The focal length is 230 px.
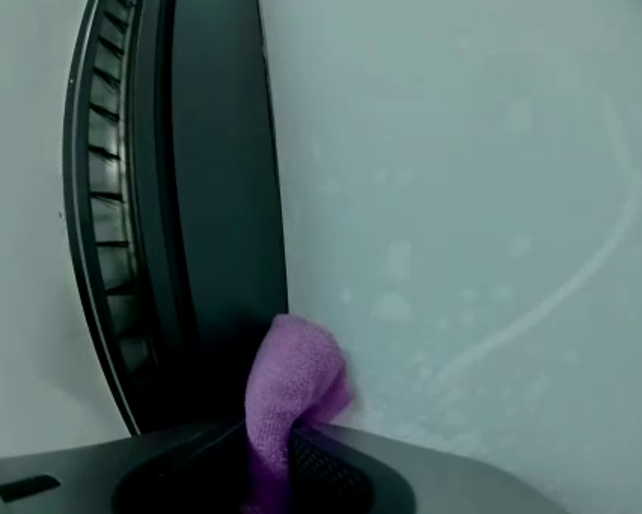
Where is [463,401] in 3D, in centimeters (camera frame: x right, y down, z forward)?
(6.0, 5.4, 7.4)

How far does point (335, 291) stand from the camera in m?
0.106

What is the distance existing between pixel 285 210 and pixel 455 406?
0.404ft

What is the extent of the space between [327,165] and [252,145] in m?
0.049

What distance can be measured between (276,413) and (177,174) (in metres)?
0.119

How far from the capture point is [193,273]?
93 mm

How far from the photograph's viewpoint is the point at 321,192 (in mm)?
105

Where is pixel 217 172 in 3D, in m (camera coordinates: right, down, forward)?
(-0.049, -0.044, 0.105)

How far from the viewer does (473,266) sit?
0.073 meters

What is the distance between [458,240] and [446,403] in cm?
6.4

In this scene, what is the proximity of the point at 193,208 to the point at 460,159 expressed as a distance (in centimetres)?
10.8

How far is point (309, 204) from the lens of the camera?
109 millimetres

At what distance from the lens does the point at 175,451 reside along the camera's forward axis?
0.153 ft

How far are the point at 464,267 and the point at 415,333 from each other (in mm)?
31

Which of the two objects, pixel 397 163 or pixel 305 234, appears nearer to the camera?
pixel 397 163

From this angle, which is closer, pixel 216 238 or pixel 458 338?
pixel 458 338

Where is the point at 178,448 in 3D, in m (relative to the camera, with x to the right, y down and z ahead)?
(-0.045, 0.062, 0.048)

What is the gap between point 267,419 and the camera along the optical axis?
8.2cm

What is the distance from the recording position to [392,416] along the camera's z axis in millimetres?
92

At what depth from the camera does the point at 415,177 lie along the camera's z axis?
82 millimetres

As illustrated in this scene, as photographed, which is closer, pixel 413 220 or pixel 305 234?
pixel 413 220
